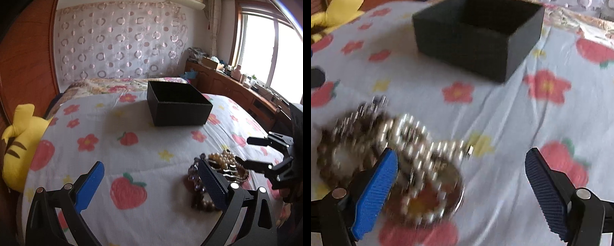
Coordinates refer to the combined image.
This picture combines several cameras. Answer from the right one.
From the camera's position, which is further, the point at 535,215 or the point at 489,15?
the point at 489,15

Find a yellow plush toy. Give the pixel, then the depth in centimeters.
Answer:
(327, 19), 53.6 centimeters

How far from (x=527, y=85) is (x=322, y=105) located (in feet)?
0.78

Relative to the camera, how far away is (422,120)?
0.618 ft

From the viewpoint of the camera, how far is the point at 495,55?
0.622 feet

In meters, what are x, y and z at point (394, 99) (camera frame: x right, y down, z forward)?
(-0.071, -0.024, 0.208)

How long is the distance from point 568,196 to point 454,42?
7.21 inches

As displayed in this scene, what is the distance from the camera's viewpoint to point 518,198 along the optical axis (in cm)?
13.8

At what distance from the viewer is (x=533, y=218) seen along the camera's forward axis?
0.13 metres

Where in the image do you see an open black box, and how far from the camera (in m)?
(479, 36), 0.183 m

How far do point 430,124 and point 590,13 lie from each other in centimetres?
205.6

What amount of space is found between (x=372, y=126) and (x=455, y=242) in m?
0.11

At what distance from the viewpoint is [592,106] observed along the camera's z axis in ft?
0.61

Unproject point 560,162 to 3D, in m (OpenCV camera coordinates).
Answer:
(0.078, 0.034, 0.152)

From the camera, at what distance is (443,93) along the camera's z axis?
21.1 cm

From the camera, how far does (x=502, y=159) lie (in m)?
0.16

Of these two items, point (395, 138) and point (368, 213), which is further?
point (395, 138)

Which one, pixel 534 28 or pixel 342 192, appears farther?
pixel 534 28

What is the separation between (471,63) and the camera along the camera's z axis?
8.47 inches
